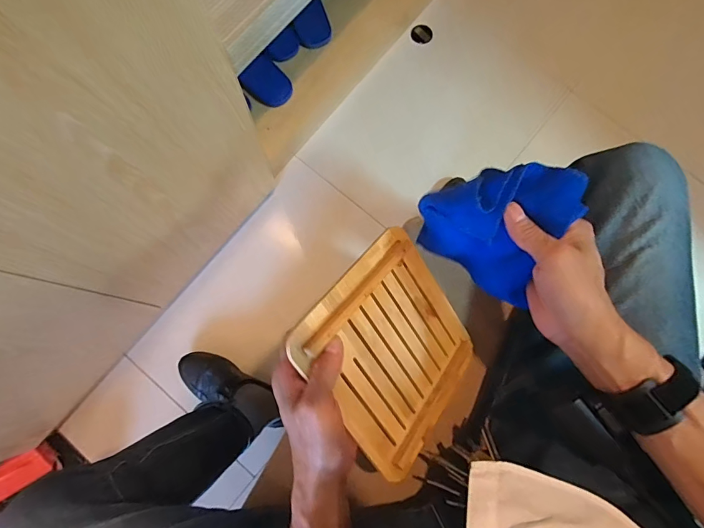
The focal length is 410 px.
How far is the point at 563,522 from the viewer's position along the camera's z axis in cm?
34.9

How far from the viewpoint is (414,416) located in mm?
420

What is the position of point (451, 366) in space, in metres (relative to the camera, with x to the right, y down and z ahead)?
(0.111, 0.115, 0.468)

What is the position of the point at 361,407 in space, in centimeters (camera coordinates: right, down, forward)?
(0.8, 13.1, 38.0)

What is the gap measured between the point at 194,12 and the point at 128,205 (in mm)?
270

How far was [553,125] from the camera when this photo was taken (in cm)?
106.5

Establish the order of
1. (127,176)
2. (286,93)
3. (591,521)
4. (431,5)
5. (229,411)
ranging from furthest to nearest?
(431,5) → (286,93) → (229,411) → (127,176) → (591,521)

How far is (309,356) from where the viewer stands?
348 mm

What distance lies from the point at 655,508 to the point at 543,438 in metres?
0.099

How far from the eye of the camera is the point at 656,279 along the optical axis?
417 millimetres

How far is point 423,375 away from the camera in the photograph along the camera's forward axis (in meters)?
0.437

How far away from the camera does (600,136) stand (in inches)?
42.13

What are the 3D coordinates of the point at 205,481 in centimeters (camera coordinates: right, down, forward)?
(-21.0, 31.0, 59.1)

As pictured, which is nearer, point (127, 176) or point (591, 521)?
point (591, 521)

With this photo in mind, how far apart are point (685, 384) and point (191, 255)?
0.786 meters

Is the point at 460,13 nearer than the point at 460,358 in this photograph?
No

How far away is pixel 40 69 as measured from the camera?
33.7 centimetres

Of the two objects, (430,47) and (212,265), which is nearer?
(212,265)

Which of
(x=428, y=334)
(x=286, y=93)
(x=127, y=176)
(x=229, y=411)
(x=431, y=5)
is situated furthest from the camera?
(x=431, y=5)

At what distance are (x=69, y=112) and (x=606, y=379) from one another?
20.78 inches

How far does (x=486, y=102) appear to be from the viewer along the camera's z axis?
1.118 meters

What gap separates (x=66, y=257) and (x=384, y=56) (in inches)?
35.77

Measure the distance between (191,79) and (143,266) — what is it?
35.3cm
